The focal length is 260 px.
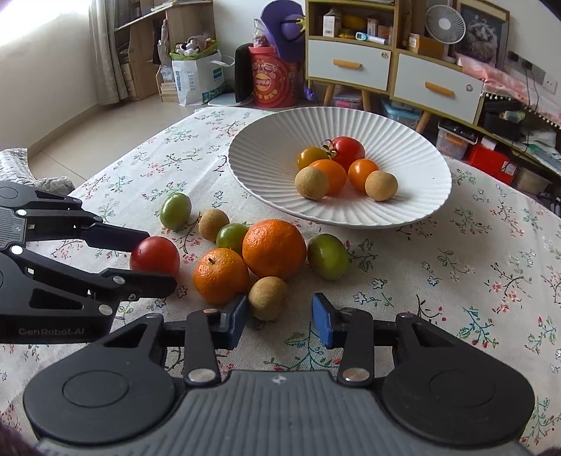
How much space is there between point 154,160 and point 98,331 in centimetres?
27.7

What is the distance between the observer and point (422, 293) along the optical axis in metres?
0.16

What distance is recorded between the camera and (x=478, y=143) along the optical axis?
0.79 meters

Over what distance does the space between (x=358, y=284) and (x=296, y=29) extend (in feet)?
3.96

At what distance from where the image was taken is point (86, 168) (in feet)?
3.26

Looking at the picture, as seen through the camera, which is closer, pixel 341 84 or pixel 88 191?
pixel 88 191

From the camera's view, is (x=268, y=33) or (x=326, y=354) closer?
(x=326, y=354)

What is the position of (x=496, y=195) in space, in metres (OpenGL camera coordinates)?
(0.272, 0.053, -0.237)

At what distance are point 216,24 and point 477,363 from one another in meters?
1.88

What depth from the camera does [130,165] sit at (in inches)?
12.06

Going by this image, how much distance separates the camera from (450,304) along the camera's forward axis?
0.15 m

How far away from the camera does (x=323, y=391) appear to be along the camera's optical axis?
4.9 centimetres

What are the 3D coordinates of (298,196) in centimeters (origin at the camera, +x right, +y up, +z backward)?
(1.6, 3.3, -20.5)

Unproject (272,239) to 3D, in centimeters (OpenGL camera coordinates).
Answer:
(-0.4, 0.0, -15.7)

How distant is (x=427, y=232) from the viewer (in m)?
0.20

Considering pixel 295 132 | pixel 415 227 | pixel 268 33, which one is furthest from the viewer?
pixel 268 33

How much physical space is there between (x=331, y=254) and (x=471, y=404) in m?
0.13

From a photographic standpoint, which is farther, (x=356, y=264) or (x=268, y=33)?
(x=268, y=33)

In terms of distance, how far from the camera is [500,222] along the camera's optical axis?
211 millimetres

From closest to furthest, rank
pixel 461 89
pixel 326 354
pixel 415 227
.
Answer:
pixel 326 354 < pixel 415 227 < pixel 461 89

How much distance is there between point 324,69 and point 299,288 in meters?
1.09

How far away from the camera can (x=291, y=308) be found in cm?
16.3

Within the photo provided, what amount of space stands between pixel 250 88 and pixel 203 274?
1.38 m
